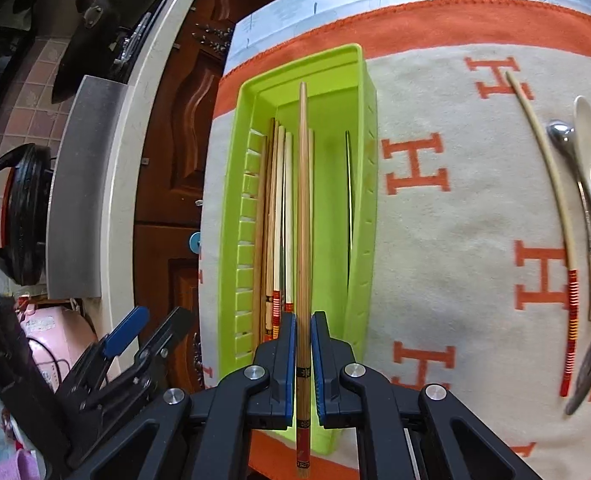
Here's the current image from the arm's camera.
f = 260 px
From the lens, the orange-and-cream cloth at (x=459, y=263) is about 148mm away.
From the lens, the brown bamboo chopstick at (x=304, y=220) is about 133mm away.
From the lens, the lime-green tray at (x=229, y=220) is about 213mm away.
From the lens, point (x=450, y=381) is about 140mm away.
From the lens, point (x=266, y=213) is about 233mm away.
